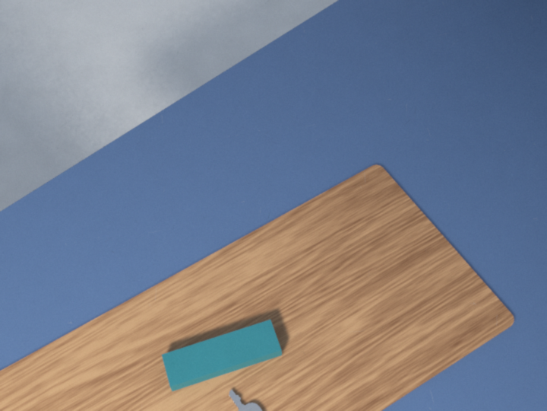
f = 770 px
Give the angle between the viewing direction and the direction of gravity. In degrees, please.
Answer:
33
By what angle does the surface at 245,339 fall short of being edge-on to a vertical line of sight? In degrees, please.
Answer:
90
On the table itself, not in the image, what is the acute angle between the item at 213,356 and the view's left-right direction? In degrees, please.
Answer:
18
